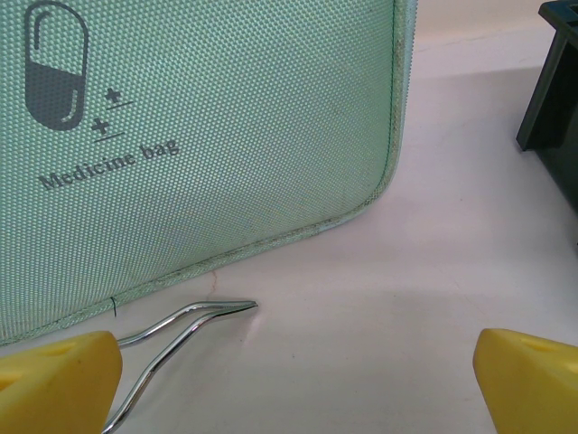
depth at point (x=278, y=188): 7in
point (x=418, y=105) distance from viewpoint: 11in
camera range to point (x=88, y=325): 7in
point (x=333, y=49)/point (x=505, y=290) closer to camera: point (x=333, y=49)
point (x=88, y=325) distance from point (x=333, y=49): 7in
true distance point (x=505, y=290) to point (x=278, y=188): 5in
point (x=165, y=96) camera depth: 5in
